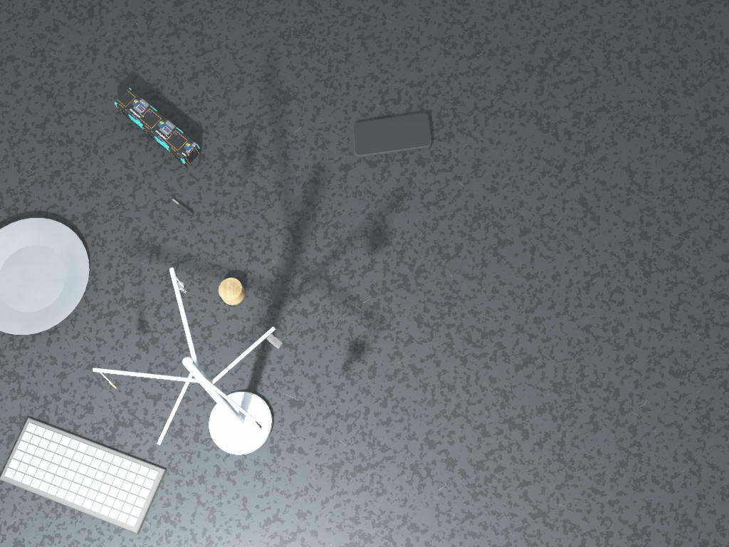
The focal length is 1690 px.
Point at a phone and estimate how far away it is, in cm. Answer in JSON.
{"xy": [392, 134], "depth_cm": 335.5}
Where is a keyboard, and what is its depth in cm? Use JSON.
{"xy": [83, 475], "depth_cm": 320.5}
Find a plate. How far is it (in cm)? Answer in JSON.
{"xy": [39, 275], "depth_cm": 337.7}
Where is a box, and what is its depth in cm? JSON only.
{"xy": [158, 127], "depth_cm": 341.2}
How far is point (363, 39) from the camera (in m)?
3.45
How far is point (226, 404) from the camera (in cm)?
306.5
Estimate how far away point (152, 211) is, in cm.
339.1
